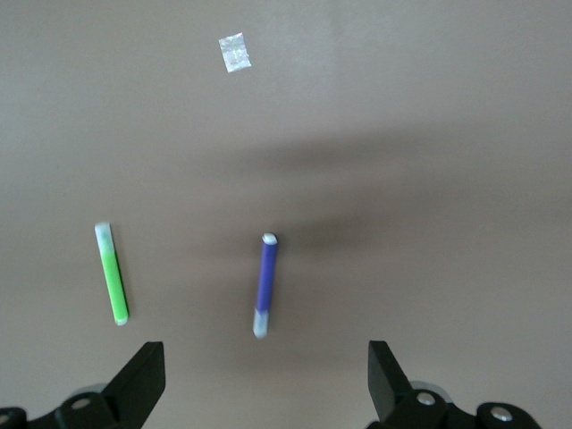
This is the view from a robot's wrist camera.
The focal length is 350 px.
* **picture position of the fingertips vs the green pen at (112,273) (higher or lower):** Lower
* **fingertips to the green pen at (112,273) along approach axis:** 24cm
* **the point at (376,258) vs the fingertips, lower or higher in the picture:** Higher
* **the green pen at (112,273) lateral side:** Left
